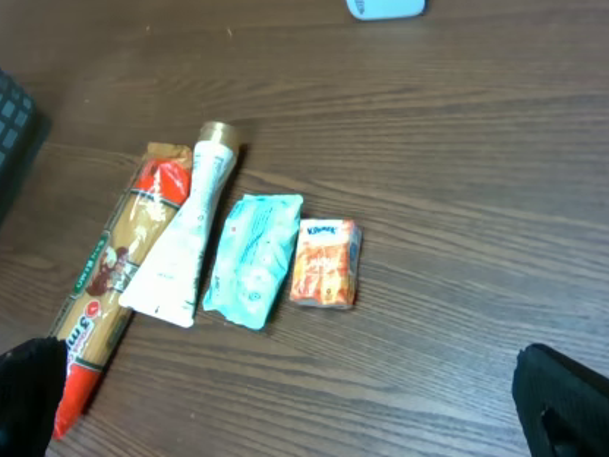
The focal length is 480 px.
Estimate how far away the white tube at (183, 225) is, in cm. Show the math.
Real size ≈ 20.8 cm
Endpoints: (154, 315), (218, 123)
Size in pixels = √((218 − 154)² + (315 − 123)²) = 202 px
Distance = focal length × real size ÷ size in pixels = 480 × 20.8 ÷ 202 = 49.4 cm
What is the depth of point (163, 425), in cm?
43.0
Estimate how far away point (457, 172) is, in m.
0.42
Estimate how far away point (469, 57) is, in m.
0.47
